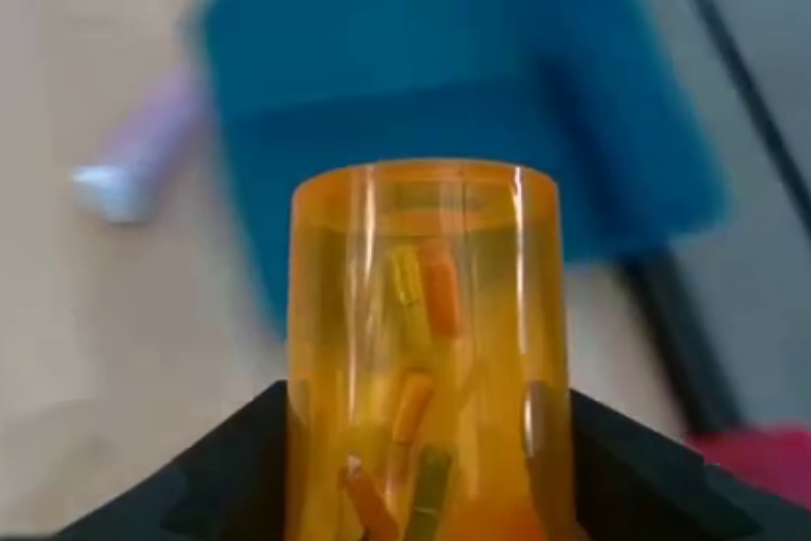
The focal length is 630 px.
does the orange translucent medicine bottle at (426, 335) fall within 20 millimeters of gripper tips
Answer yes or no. no
